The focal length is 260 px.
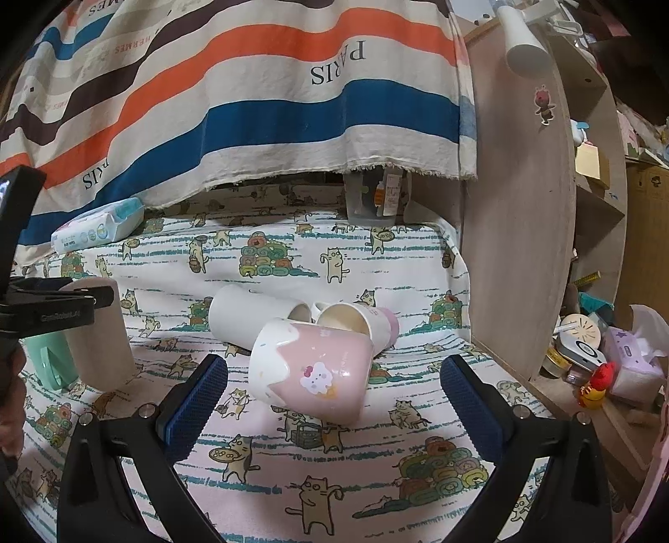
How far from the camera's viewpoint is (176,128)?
0.969 ft

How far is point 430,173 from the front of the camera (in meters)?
0.289

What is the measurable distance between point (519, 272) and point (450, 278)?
14.7 cm

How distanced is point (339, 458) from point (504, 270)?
0.969 ft

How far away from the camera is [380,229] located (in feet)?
1.207

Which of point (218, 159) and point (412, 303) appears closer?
point (218, 159)

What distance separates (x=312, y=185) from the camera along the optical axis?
48.9 cm

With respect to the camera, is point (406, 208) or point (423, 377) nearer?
point (423, 377)

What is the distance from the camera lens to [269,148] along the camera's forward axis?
0.299m

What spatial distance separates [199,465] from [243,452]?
4.0cm

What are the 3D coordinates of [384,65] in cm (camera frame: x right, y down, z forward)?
(6.2, -26.8, 22.9)

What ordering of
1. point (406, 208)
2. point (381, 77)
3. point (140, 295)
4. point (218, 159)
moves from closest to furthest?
1. point (381, 77)
2. point (218, 159)
3. point (140, 295)
4. point (406, 208)

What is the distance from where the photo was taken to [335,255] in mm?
364

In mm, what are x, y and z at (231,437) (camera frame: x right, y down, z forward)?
(-90, 136, 182)

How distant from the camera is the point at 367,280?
0.383 m

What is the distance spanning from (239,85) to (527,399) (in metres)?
0.519

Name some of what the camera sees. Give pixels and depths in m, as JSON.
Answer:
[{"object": "white cup", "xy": [255, 313], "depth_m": 0.284}, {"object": "cream-and-pink cup", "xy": [360, 322], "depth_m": 0.282}, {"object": "striped hanging cloth", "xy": [251, 105], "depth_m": 0.263}, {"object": "wooden shelf panel", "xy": [518, 209], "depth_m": 0.249}, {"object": "pink-and-white cup", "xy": [312, 372], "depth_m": 0.183}]

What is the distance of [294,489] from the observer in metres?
0.139
